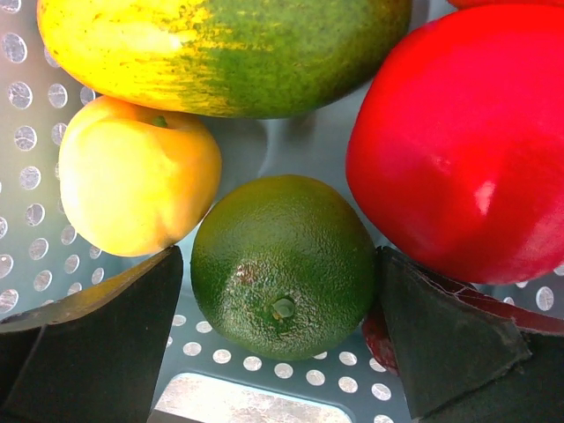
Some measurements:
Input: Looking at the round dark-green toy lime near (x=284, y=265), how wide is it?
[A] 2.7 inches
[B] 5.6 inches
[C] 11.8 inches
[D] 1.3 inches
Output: [A]
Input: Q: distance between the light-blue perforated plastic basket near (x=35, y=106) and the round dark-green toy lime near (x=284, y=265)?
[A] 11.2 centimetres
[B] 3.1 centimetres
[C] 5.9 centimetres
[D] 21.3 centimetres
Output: [A]
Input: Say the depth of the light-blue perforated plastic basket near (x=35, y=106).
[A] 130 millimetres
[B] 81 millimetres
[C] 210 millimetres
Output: [A]
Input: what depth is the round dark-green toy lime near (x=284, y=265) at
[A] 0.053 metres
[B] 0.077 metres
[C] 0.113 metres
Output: [C]
